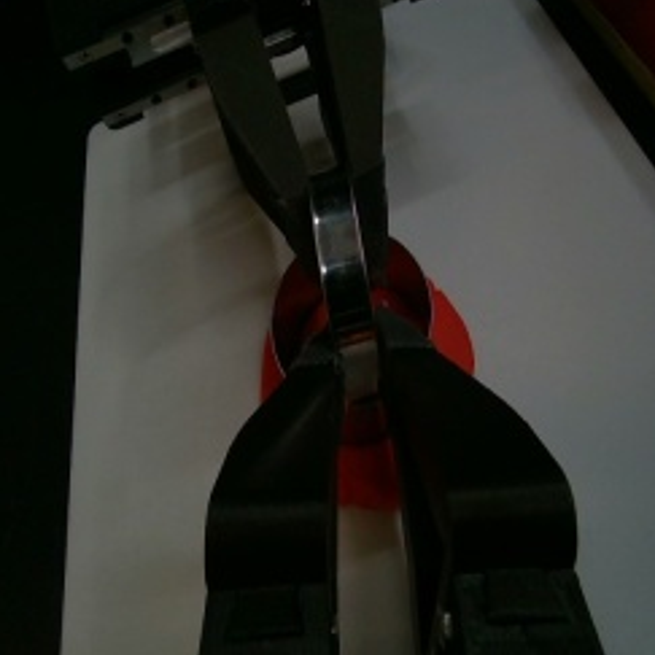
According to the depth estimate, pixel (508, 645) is 6.3 cm from the camera.
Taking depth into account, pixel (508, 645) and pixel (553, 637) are 0.7 cm apart.
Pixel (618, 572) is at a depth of 14.9 cm.
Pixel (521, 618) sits 6.5 cm from the camera.
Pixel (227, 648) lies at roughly 6.4 cm from the camera.
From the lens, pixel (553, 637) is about 6.3 cm away.
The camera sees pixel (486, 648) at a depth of 6.3 cm.
